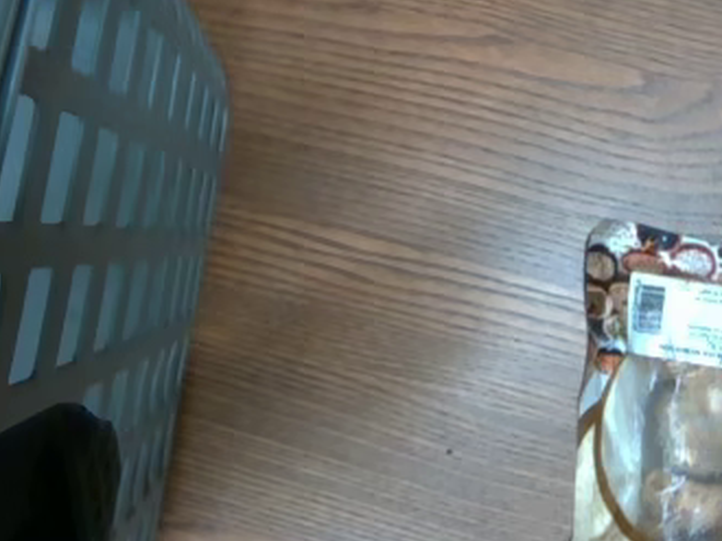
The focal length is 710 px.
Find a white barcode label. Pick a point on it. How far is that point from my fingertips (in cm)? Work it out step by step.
Where the fingertips would meet: pixel (440, 449), depth ≈ 9.5 cm
White barcode label: pixel (679, 307), depth ≈ 34.0 cm
Forward = object depth − fingertip depth = 34.0 − 9.5 = 24.5 cm
Right of the fingertips ≈ 11.2 cm
Down from the fingertips ≈ 1.9 cm
Distance = √(forward² + right² + down²) = √(24.5² + 11.2² + 1.9²) = 27.0 cm
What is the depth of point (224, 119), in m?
0.35
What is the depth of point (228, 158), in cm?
37.7
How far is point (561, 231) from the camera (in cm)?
37.6
